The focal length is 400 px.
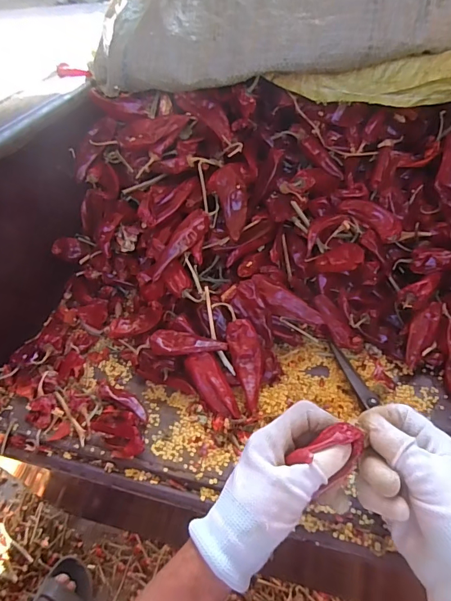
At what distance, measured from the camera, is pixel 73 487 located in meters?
0.78

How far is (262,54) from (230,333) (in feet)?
0.96

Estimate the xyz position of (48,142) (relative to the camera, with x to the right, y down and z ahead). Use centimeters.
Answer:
(-20.8, -18.5, 47.1)

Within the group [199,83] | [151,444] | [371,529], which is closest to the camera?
[371,529]

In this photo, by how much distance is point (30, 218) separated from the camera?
49.7 cm

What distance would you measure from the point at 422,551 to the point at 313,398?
0.17m

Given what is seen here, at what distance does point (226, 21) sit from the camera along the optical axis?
418 mm

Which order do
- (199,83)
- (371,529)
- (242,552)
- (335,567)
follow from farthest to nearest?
(335,567)
(199,83)
(371,529)
(242,552)

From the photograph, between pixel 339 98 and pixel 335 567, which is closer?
pixel 339 98

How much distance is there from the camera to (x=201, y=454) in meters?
0.38

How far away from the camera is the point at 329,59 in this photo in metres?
0.41

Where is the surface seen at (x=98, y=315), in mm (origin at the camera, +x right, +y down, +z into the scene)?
(-159, 19, 505)

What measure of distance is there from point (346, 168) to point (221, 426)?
1.148 feet

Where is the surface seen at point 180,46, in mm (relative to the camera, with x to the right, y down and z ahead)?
(-48, -271, 429)

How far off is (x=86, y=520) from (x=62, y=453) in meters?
0.44

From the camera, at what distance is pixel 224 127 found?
473 mm

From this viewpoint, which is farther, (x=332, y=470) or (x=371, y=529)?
(x=371, y=529)

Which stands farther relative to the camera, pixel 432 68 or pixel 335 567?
pixel 335 567

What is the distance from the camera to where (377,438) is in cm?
28.9

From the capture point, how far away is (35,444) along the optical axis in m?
0.41

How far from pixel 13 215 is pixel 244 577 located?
432mm

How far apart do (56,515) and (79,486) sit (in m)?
0.06

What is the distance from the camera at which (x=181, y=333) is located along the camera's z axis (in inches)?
17.40
